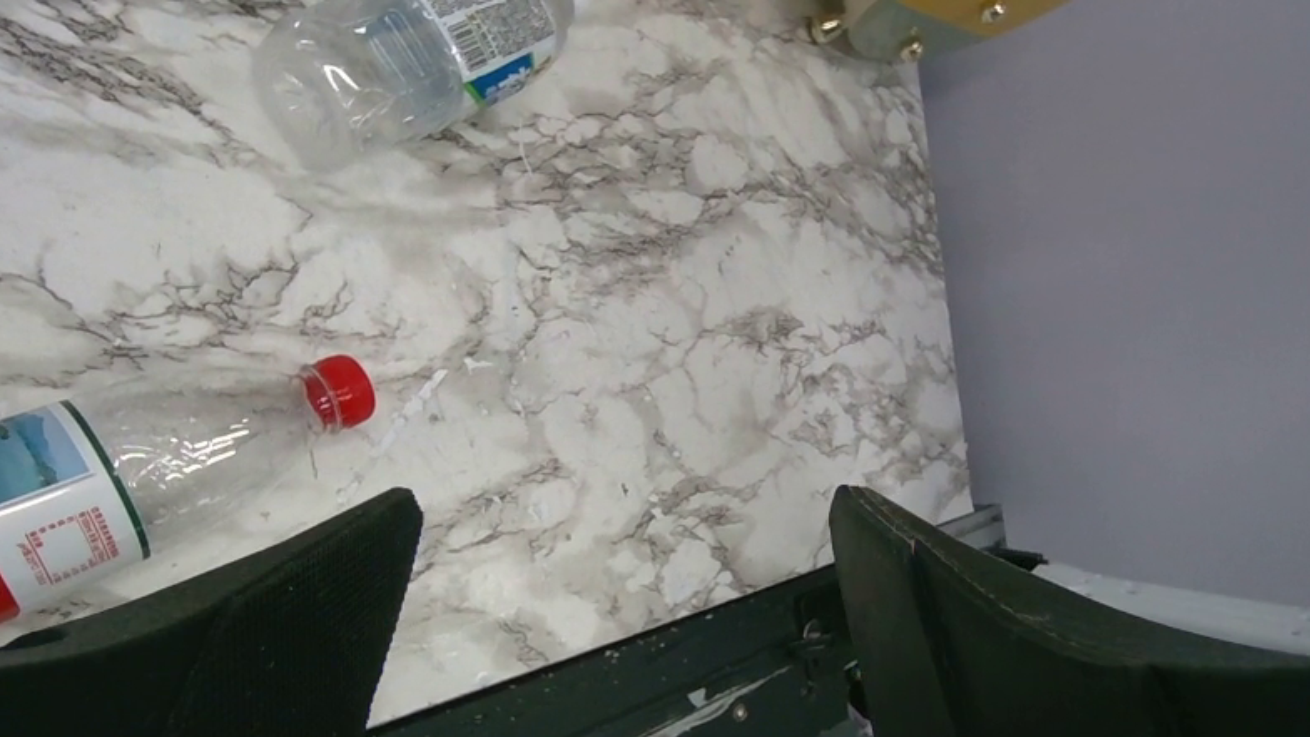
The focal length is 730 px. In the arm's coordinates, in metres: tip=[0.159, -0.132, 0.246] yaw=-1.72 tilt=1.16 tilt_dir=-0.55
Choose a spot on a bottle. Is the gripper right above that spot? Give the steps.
Bottle: pixel (102, 475)
Spot straight below the gripper: (278, 505)
Error right in the image ≈ -0.071 m
Error up in the image ≈ 0.010 m
Image right, in the arm's axes = (cos(yaw), sin(yaw)) = (cos(-1.72), sin(-1.72)) = (-0.149, -0.989)
Image up, in the arm's axes = (-sin(yaw), cos(yaw)) = (0.989, -0.149)
Move = error right × image right + error up × image up = -0.071 × (-0.149, -0.989) + 0.010 × (0.989, -0.149) = (0.020, 0.069) m
Target = tip + move = (0.159, -0.132) + (0.020, 0.069) = (0.179, -0.063) m
Distance to move = √(0.020² + 0.069²) = 0.072 m
Lined up (within 0.02 m)? 0.072 ≥ 0.02, so no
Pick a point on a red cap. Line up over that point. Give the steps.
Red cap: pixel (335, 376)
Spot straight below the gripper: (278, 505)
Error right in the image ≈ 0.008 m
Error up in the image ≈ 0.055 m
Image right, in the arm's axes = (cos(yaw), sin(yaw)) = (cos(-1.72), sin(-1.72)) = (-0.149, -0.989)
Image up, in the arm's axes = (-sin(yaw), cos(yaw)) = (0.989, -0.149)
Move = error right × image right + error up × image up = 0.008 × (-0.149, -0.989) + 0.055 × (0.989, -0.149) = (0.053, -0.016) m
Target = tip + move = (0.159, -0.132) + (0.053, -0.016) = (0.212, -0.148) m
Distance to move = √(0.053² + (-0.016)²) = 0.055 m
Already lined up (within 0.02 m)? 0.055 ≥ 0.02, so no
